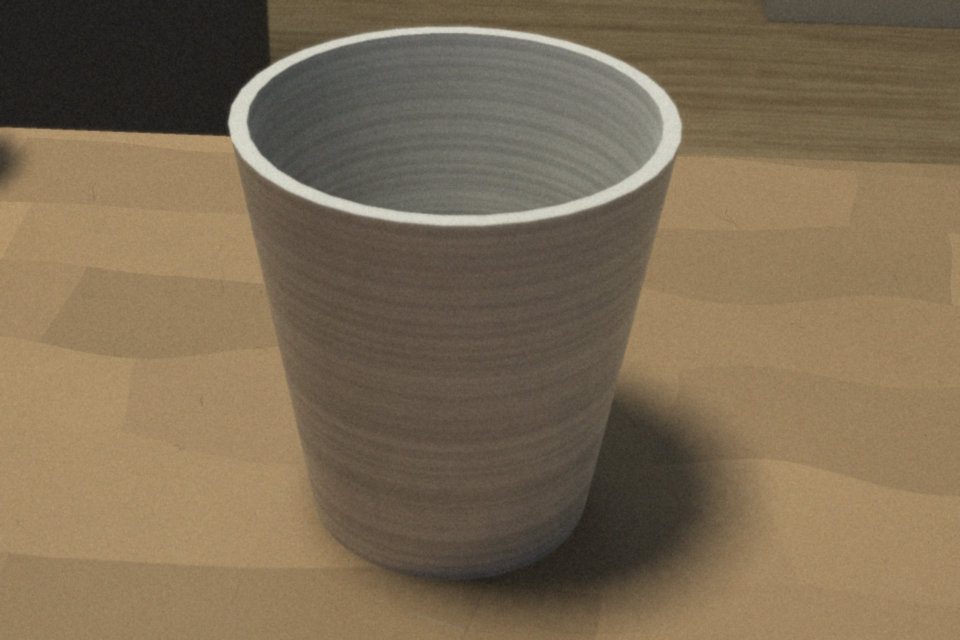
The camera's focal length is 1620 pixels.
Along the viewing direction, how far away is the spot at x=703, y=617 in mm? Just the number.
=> 288
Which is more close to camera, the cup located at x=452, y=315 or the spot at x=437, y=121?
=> cup located at x=452, y=315
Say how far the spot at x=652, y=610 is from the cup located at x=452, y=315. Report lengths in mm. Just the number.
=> 73
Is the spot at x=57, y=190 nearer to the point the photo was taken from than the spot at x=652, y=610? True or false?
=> False.
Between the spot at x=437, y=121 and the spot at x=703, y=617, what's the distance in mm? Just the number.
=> 105
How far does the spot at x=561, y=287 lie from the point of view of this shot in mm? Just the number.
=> 255
